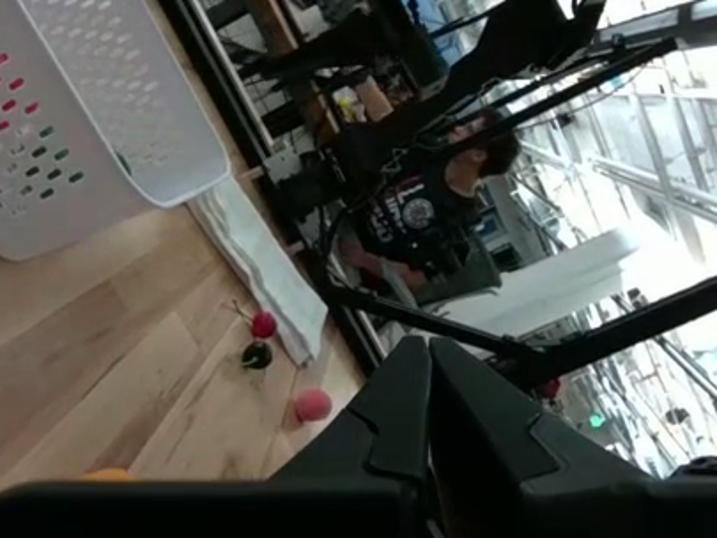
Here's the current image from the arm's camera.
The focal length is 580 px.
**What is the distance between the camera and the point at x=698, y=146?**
It's about 390.7 cm away.

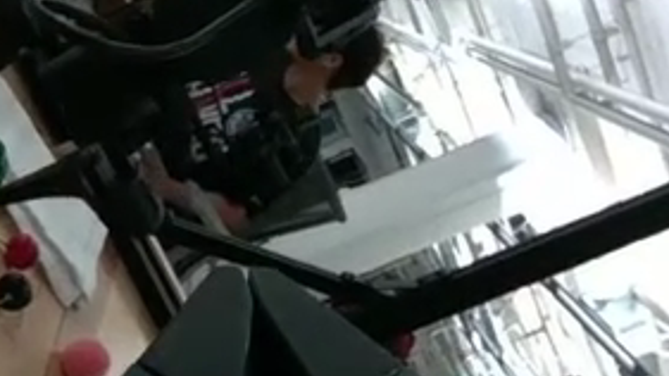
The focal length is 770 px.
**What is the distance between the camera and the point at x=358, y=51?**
It's about 45.2 cm away.

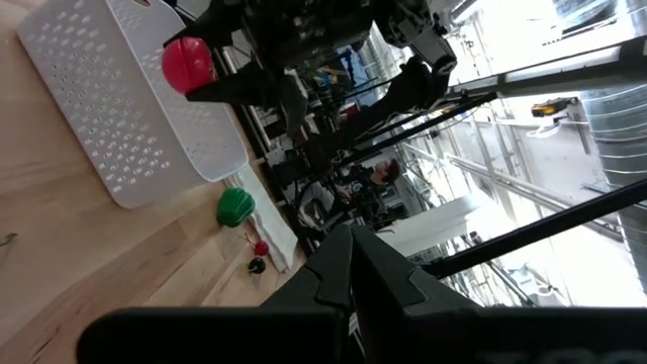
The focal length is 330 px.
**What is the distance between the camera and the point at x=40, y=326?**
It's about 18.7 cm away.

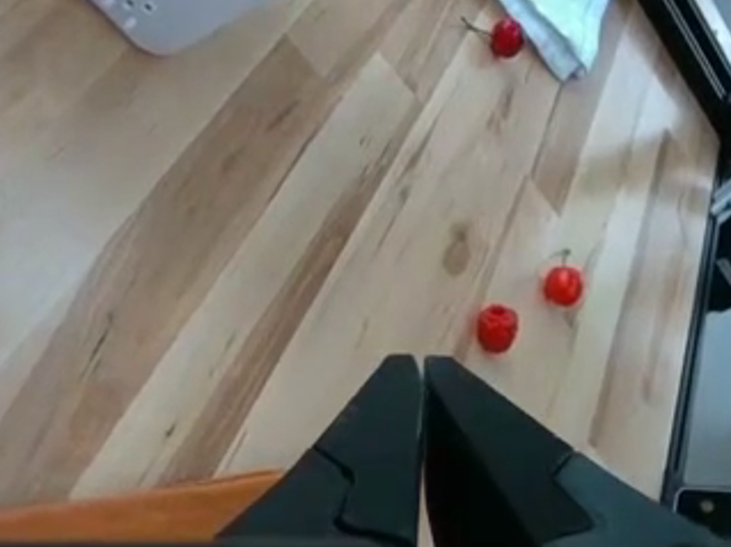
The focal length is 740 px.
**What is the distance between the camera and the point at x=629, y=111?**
It's about 61.6 cm away.

